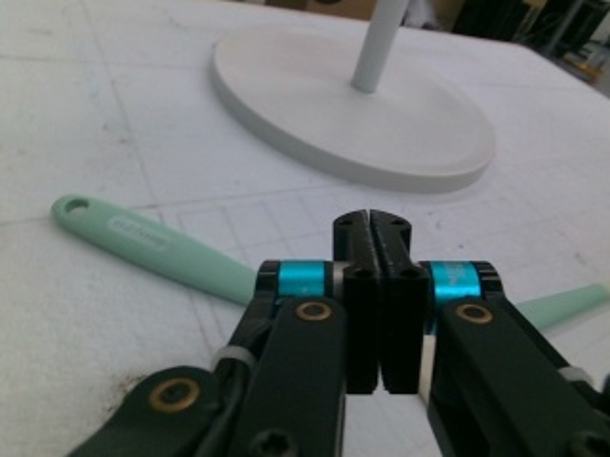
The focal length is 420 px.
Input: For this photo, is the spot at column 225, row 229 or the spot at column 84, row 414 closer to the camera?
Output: the spot at column 84, row 414
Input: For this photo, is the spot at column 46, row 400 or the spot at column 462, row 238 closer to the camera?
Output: the spot at column 46, row 400
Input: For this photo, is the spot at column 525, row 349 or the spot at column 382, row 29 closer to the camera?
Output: the spot at column 525, row 349
